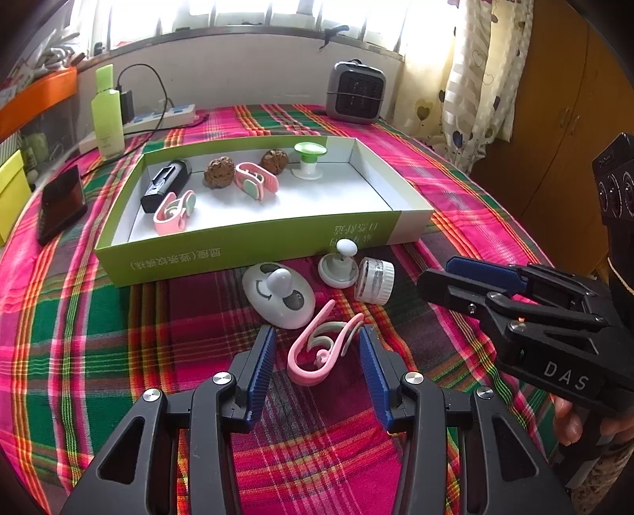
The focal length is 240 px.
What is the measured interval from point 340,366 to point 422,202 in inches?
5.73

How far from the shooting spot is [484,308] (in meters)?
0.093

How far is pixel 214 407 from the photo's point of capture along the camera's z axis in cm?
6.2

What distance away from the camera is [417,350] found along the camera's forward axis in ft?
0.443

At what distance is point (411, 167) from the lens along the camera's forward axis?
0.321m

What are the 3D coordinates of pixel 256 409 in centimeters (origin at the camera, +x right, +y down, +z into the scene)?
(-2.1, 4.9, 7.3)

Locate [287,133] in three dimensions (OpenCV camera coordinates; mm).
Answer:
(-44, -204, 324)

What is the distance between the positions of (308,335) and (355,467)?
73mm

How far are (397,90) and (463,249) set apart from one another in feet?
2.324

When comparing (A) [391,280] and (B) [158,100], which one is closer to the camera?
(A) [391,280]

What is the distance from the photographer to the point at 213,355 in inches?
4.54

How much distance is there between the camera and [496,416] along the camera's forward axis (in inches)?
1.96

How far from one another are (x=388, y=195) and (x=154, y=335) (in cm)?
22.8

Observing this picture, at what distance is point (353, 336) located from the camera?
0.133 meters

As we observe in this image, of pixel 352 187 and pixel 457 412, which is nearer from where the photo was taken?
pixel 457 412

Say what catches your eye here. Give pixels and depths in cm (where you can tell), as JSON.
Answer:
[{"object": "jar", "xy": [375, 281], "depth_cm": 13.6}, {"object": "grey heater", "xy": [357, 93], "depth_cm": 38.9}, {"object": "phone", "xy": [60, 202]}, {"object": "green bottle", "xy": [105, 115]}]

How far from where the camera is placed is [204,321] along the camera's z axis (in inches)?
4.98

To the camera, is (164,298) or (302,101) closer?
(164,298)
